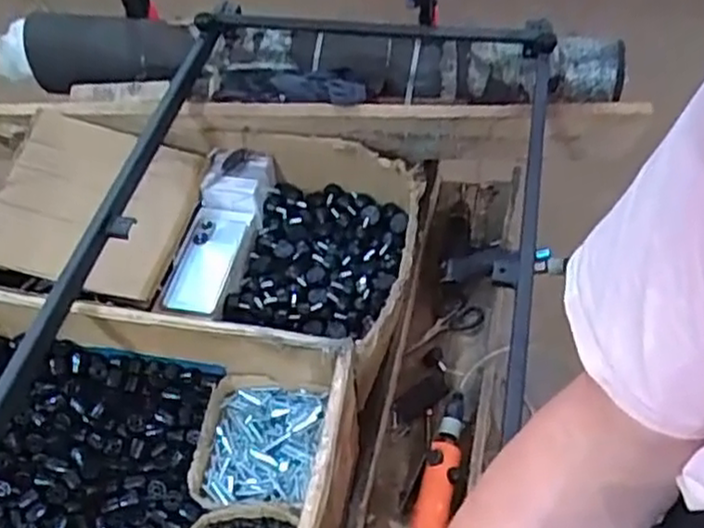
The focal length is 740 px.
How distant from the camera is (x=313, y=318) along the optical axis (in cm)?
95.2

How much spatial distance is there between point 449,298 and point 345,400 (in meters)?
0.350

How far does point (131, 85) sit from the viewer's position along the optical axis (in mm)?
1232

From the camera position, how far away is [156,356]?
0.867 m

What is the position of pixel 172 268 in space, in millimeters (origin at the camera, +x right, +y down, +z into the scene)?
(-240, 6, 978)

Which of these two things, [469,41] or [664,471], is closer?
[664,471]

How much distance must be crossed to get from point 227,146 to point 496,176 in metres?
0.436

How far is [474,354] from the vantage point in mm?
1001

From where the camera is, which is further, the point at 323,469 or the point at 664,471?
the point at 323,469

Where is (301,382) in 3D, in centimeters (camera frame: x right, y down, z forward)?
(-5.7, 13.6, 84.0)

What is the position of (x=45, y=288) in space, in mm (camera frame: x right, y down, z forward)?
(-399, 31, 949)

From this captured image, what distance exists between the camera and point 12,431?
82.7 cm

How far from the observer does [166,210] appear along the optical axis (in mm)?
1077

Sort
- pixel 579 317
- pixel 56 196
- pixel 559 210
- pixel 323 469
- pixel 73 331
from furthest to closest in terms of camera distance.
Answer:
pixel 559 210 > pixel 56 196 > pixel 73 331 > pixel 323 469 > pixel 579 317

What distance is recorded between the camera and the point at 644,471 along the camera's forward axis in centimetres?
42.1

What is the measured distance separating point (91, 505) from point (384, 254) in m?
0.484

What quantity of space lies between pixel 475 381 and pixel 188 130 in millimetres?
553

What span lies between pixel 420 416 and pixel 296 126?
1.422ft

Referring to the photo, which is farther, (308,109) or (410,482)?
(308,109)

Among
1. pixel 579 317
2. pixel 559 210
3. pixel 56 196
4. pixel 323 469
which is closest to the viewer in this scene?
pixel 579 317

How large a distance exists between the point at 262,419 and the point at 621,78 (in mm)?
633

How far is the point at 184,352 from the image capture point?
84.8cm

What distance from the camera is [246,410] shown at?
0.856 meters
